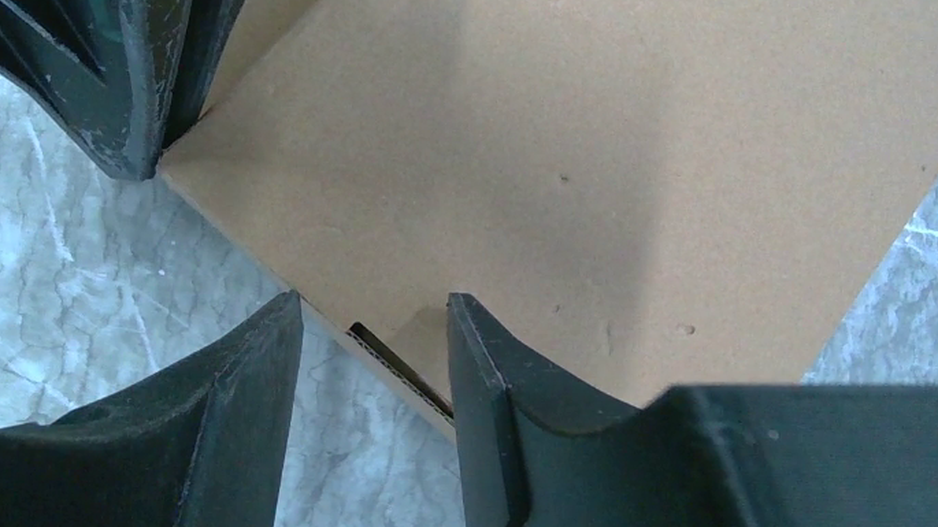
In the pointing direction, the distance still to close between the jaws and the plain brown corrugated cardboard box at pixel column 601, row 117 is 0.048 m.
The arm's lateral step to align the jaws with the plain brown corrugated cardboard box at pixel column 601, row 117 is 0.062 m to the right.
